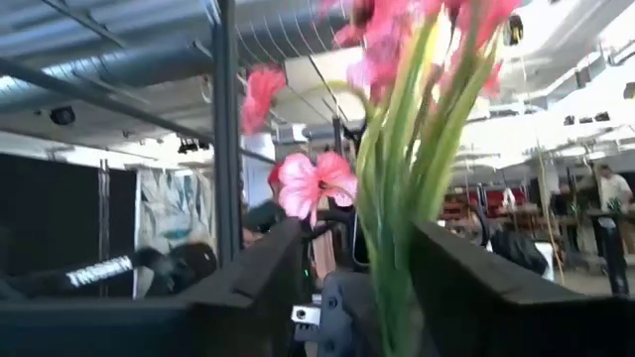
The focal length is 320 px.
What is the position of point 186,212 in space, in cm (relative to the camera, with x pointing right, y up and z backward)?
(-118.7, -32.0, -291.1)

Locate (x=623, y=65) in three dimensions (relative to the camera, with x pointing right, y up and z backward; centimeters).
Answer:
(358.1, 130.1, -371.9)

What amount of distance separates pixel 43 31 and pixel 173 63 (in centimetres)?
85.1

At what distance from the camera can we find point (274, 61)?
2.897 m

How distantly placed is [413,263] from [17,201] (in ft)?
8.165

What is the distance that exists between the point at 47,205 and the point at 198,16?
61.90 inches

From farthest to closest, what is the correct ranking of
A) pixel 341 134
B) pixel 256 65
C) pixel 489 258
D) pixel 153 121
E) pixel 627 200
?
pixel 627 200 → pixel 153 121 → pixel 256 65 → pixel 341 134 → pixel 489 258

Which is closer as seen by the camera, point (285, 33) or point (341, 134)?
point (341, 134)

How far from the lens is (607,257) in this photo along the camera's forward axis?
3.465 meters

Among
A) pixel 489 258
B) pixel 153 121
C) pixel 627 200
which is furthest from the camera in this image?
pixel 627 200

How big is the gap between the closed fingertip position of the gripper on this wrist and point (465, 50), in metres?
0.075

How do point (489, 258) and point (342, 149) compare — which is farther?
point (342, 149)

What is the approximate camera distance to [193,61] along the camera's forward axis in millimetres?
2654

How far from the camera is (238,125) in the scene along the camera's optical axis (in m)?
0.546

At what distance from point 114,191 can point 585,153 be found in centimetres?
580.4

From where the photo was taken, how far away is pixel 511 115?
15.641ft

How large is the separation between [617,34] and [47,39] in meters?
5.314

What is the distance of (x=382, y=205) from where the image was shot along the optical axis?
121 millimetres

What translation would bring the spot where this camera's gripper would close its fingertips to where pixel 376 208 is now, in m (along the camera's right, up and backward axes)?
(0.012, 0.007, -0.014)

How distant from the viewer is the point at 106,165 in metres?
2.352

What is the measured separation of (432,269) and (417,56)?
0.241 ft

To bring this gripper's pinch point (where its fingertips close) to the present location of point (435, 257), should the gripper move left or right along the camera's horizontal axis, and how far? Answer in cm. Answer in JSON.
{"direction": "right", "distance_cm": 2.0}

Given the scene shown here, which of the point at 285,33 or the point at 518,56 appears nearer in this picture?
the point at 285,33

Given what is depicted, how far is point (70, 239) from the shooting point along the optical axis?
6.714ft

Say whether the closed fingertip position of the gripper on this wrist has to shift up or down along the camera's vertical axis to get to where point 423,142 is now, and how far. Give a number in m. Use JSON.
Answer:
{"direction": "up", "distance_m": 0.031}

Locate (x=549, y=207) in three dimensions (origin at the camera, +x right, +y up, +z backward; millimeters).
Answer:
(3459, -451, -4734)

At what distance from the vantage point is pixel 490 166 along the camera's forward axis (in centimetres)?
490.1
